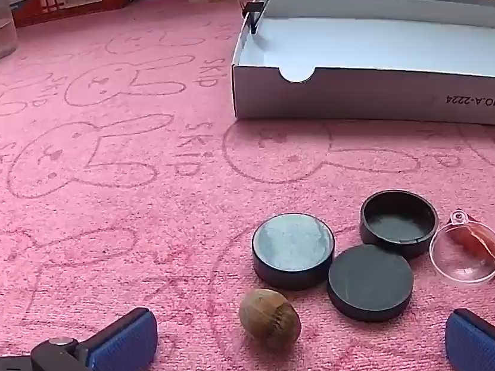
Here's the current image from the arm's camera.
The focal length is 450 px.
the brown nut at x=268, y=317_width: 2.4 centimetres
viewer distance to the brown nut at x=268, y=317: 14.6 centimetres
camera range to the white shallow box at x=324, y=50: 36.0 centimetres
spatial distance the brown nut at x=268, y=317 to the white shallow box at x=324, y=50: 27.4 centimetres
